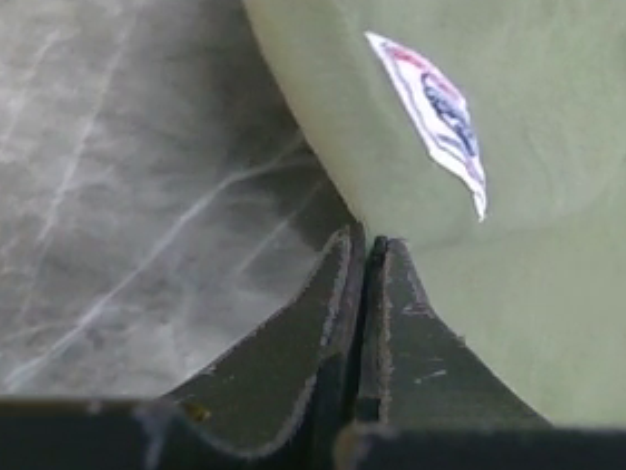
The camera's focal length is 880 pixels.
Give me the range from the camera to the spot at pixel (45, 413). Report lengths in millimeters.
About 36 mm

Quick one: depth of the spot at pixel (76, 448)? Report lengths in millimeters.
About 35 mm

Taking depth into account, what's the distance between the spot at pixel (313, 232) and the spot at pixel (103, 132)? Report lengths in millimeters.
About 92 mm

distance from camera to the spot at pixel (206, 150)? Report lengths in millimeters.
About 324 mm

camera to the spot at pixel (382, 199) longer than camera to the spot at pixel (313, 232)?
No

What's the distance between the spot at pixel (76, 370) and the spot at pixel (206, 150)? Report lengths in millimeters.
About 90 mm

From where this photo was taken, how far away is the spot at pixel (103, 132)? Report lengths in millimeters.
About 307 mm

